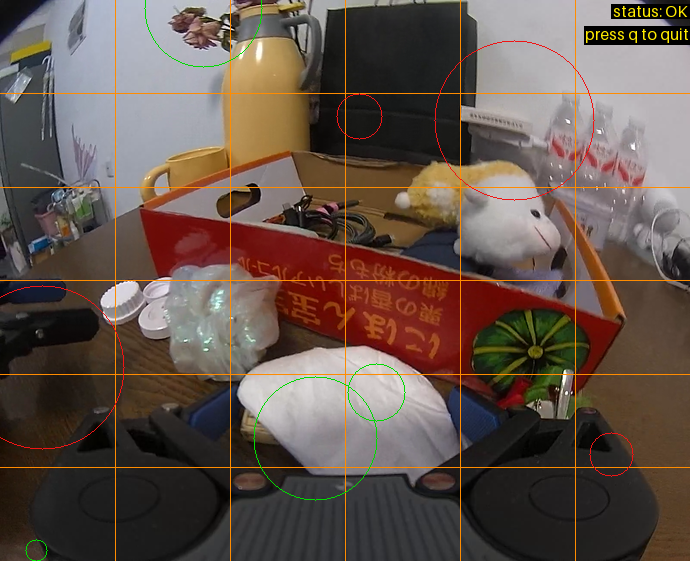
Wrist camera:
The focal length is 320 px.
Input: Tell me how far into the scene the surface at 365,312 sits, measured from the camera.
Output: 16.5 cm
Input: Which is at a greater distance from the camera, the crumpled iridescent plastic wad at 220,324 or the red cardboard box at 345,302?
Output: the red cardboard box
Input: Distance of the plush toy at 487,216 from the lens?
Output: 15.8 cm
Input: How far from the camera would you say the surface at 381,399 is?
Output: 12.4 cm
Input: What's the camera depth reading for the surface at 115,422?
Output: 6.9 cm
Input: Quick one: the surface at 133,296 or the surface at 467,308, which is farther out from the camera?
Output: the surface at 133,296
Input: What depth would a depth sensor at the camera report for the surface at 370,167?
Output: 34.1 cm
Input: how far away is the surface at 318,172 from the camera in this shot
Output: 37.2 cm
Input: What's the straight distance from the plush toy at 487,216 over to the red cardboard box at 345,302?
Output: 9.1 cm
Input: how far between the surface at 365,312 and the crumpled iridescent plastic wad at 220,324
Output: 7.2 cm
